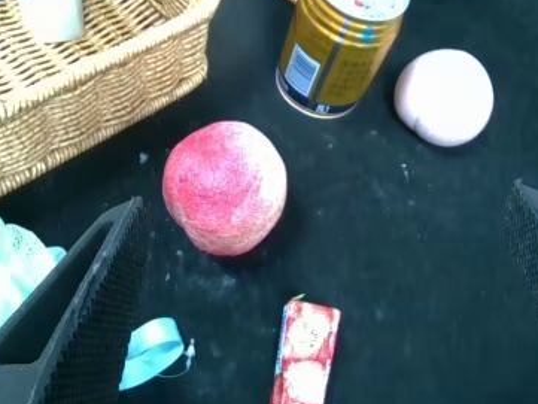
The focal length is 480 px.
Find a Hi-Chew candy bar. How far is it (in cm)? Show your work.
Position in the image: (312, 321)
Endpoints: (273, 392), (324, 400)
Size in the image = sqrt((324 - 273)**2 + (400 - 392)**2) = 52 px
Physical size ~ 2.7 cm
Depth = focal length * physical size / size in the image = 480 * 2.7 / 52 = 24.9 cm
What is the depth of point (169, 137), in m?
0.31
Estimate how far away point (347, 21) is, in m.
0.27
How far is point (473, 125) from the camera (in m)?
0.34
